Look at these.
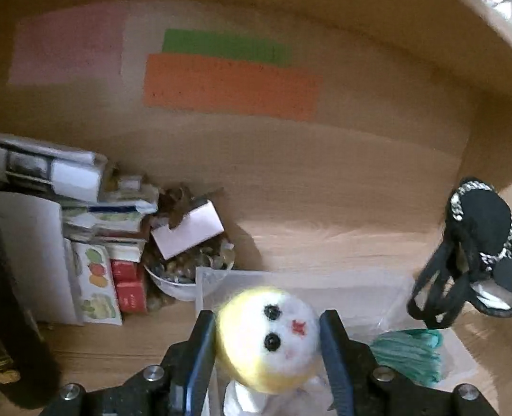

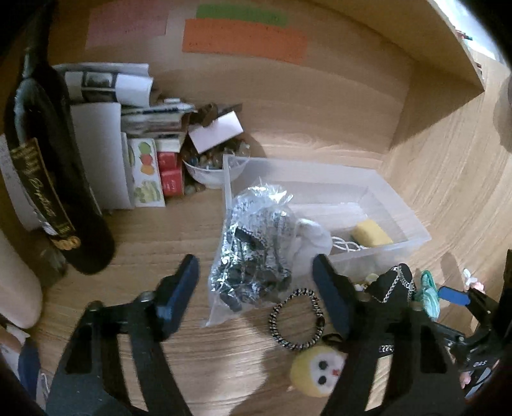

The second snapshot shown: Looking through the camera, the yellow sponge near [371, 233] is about 0.233 meters away.
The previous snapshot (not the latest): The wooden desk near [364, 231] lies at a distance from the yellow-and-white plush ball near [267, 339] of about 0.382 meters.
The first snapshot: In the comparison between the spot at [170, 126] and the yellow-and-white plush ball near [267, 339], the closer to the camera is the yellow-and-white plush ball near [267, 339].
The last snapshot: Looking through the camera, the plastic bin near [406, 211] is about 0.223 meters away.
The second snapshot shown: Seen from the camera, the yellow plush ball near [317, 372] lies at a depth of 0.102 meters.
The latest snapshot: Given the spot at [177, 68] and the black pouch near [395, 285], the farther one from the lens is the spot at [177, 68].
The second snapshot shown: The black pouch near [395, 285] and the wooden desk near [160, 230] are 0.280 meters apart.
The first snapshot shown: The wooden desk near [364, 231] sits 0.442 meters from the camera.
